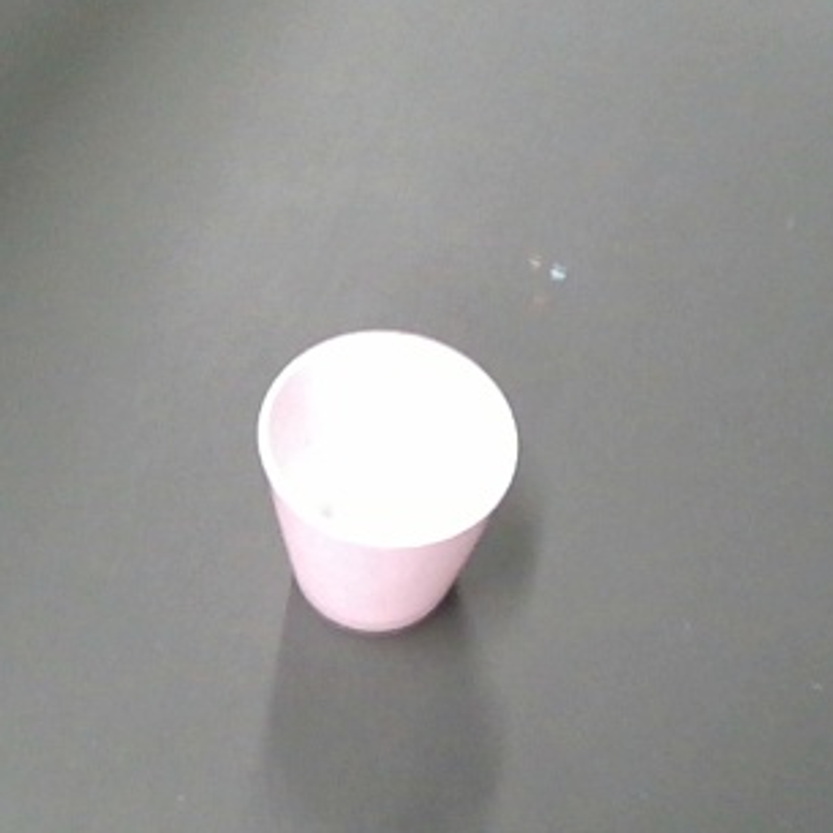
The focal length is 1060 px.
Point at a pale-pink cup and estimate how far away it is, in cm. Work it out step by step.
Location: (385, 434)
Endpoints: (357, 334), (435, 609)
Size in pixels = √((435 - 357)² + (609 - 334)²) = 286 px
Physical size ≈ 9.4 cm
Depth = focal length × physical size / size in pixels = 1060 × 9.4 / 286 = 34.8 cm
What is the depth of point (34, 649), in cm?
34.6
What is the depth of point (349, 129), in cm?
49.5
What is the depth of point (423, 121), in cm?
50.5
